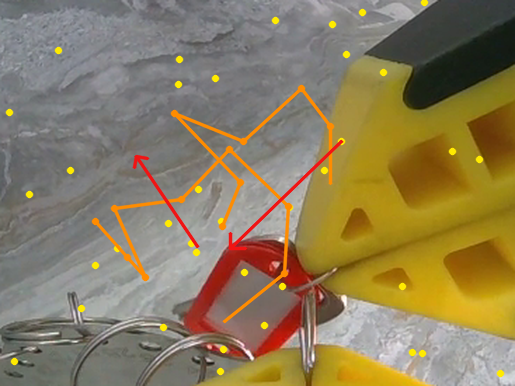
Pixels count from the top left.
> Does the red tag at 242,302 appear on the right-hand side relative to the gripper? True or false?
False
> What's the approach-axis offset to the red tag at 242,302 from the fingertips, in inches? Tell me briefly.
0.7 inches or so.
